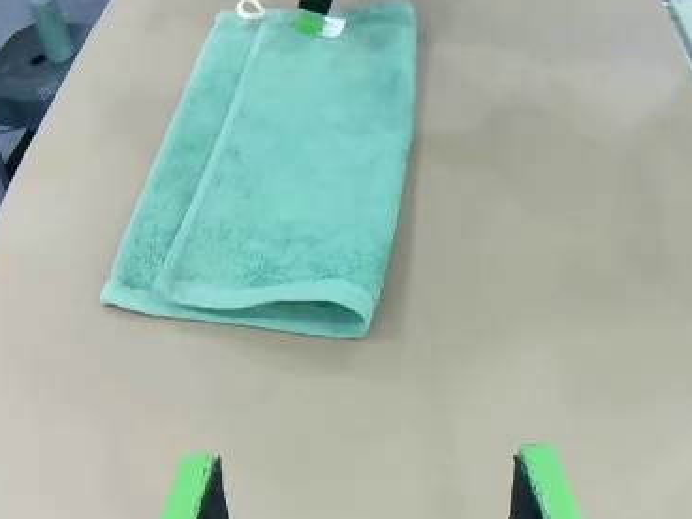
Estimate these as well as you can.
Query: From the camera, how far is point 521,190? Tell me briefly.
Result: Close to 50 cm.
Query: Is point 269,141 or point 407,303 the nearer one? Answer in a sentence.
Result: Point 407,303 sits closer.
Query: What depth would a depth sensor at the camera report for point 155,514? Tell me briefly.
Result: Looks like 36 cm.
